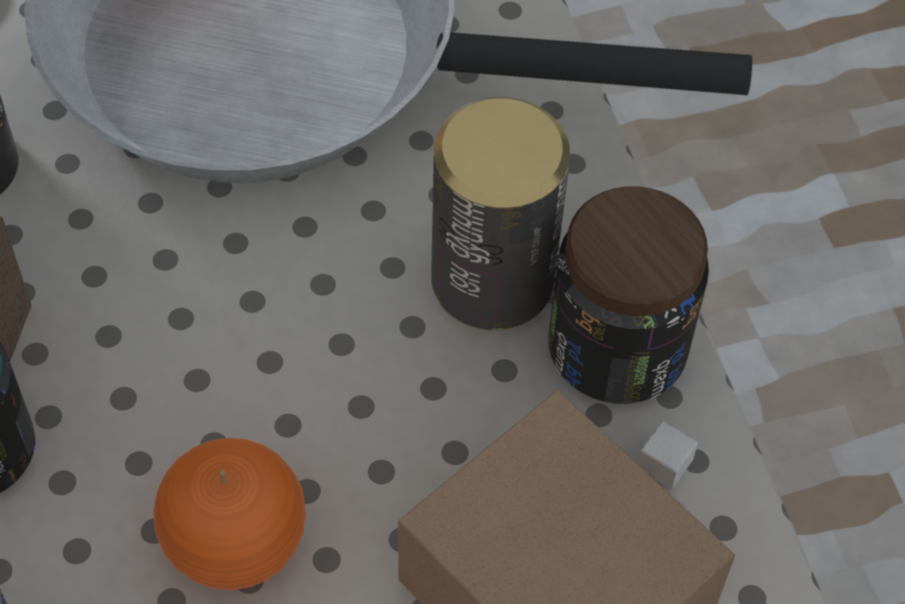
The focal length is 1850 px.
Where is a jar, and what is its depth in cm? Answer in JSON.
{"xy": [628, 294], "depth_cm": 87.3}
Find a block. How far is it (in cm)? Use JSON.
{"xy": [667, 455], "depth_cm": 91.8}
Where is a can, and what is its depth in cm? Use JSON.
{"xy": [497, 211], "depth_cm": 88.0}
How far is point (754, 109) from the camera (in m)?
2.035
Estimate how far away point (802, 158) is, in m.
2.001
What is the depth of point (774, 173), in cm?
199.0
